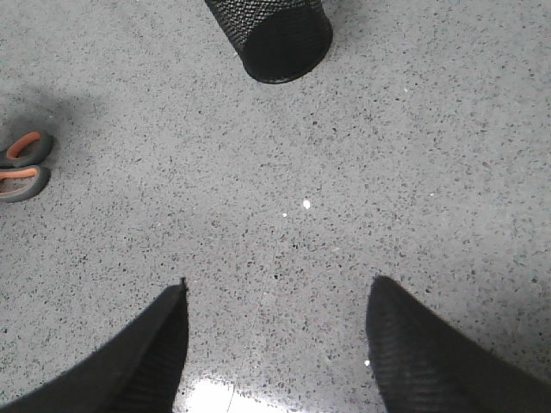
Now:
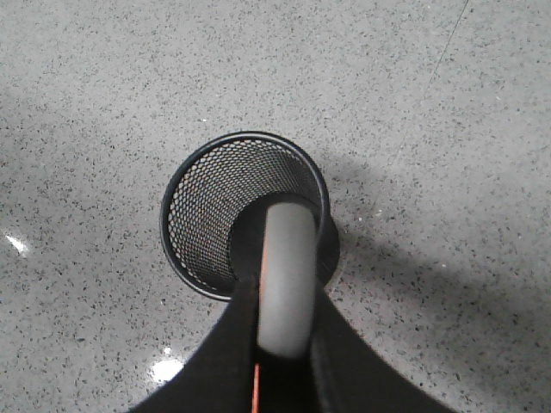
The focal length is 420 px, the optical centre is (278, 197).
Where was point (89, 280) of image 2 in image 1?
[139, 121]
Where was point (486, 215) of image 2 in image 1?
out of view
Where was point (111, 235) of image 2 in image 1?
[150, 88]
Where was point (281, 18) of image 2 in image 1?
out of view
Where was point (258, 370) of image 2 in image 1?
on the gripper
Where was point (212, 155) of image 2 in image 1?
out of view
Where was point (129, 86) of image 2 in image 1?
out of view
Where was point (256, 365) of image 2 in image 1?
on the gripper
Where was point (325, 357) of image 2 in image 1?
on the gripper
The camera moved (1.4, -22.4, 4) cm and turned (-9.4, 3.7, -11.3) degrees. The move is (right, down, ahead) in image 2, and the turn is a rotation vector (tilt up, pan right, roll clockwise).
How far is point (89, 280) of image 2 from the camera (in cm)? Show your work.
Same point in image 1: (139, 121)
Lens distortion: small
Without the rotation = (139, 121) rotated by (9.4, -3.7, 11.3) degrees = (127, 13)
Disparity in y = 13 - 280 = -267 px
Pixels from centre = 13 - 197 = -184 px
Depth = (focal length * move down - pixels from centre * move ahead) / disparity = (420 * (-22.4) - (-184) * 4) / (-267) = (-9408 - (-736)) / (-267) = -8672 / (-267) = 32.5 cm
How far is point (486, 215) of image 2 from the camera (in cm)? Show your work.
Same point in image 1: out of view, so can't triangulate
Estimated depth ≈ 27.9 cm
